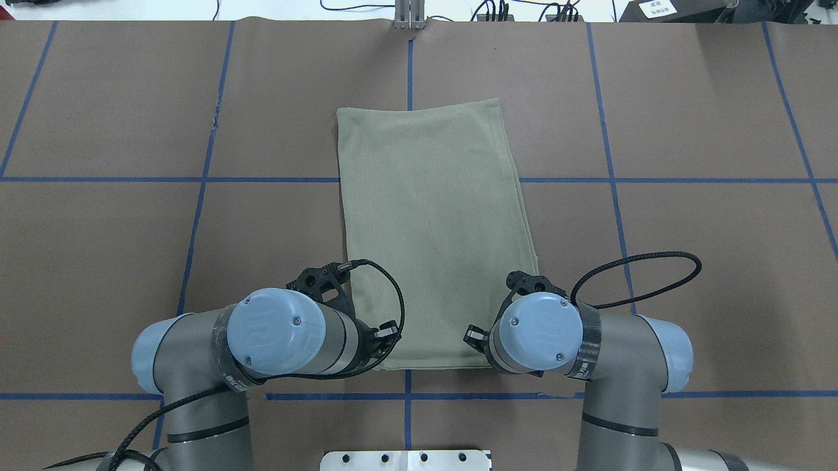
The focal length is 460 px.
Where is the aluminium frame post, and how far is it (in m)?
(409, 14), 0.991 m
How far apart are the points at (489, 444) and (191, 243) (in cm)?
63.5
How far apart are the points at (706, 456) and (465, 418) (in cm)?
36.4
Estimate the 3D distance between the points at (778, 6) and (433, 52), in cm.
90.3
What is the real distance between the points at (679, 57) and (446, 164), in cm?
59.7
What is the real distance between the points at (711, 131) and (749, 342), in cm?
42.9
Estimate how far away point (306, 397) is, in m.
0.756
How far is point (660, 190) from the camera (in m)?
0.895
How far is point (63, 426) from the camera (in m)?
0.734
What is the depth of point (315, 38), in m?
1.023
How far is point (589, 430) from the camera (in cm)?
47.4
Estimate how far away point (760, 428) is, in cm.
74.7
